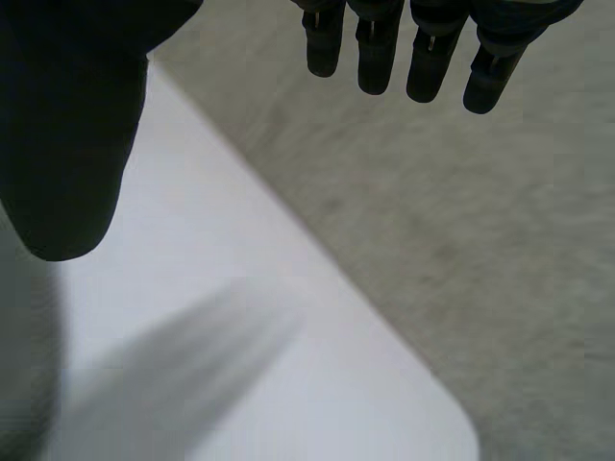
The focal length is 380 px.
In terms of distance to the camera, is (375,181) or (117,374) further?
(375,181)

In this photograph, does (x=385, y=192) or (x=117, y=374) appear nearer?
(x=117, y=374)

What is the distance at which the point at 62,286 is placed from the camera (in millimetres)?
292

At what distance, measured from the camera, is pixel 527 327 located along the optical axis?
1.910ft

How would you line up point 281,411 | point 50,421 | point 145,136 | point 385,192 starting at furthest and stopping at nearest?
point 385,192, point 145,136, point 281,411, point 50,421

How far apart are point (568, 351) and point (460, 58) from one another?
0.469 m

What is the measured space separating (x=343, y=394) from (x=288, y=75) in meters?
0.515

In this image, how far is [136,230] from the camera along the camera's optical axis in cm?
38.9

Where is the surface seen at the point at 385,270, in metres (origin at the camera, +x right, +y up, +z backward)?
(0.140, -0.074, -0.653)

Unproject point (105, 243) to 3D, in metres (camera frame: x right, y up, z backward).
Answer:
(-0.184, -0.015, -0.349)

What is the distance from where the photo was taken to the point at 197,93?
2.412 ft

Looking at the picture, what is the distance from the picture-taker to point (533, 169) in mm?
544

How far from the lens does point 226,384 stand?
0.333 meters

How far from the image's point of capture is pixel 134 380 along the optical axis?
0.914 ft

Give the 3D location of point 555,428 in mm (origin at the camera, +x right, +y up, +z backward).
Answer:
(396, -317, -590)

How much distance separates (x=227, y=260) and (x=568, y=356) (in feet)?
1.730

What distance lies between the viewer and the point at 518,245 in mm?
568

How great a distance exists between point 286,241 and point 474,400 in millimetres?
412

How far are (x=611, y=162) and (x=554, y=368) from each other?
31.4cm

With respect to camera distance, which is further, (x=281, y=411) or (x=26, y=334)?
(x=281, y=411)

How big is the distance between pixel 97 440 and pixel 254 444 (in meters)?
0.124

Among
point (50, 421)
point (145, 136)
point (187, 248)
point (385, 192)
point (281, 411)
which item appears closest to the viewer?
point (50, 421)

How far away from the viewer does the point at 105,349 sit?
11.04 inches
